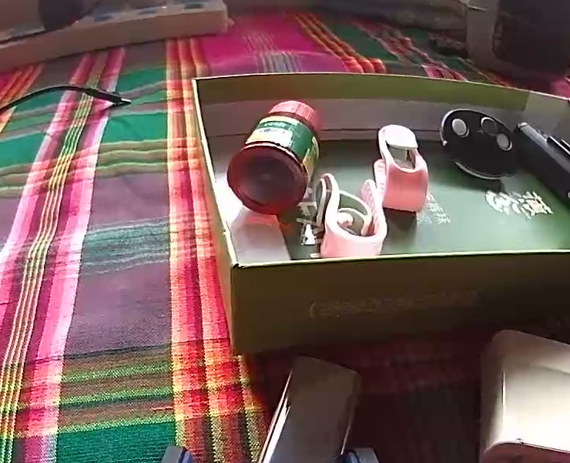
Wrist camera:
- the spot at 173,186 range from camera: 0.216 meters.
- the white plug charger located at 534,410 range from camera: 0.115 meters.
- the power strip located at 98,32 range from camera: 0.386 meters.
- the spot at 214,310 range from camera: 0.158 meters.
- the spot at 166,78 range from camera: 0.315 meters.
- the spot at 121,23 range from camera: 0.387 meters.
